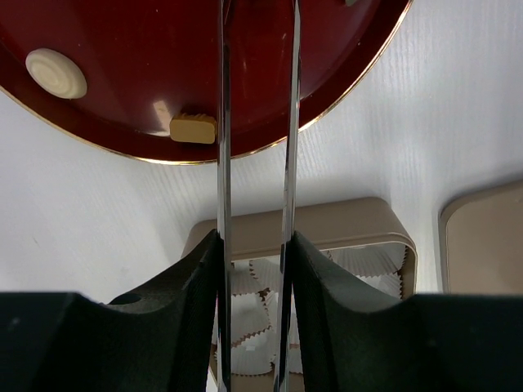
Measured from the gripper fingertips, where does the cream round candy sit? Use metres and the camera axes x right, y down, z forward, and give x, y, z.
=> (-0.137, -0.103, 0.062)
